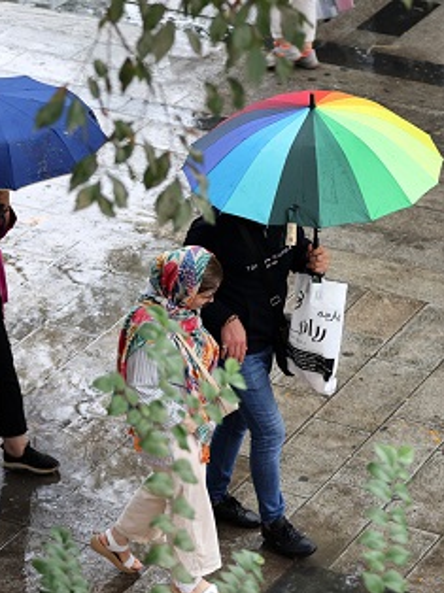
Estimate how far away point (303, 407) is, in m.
17.984
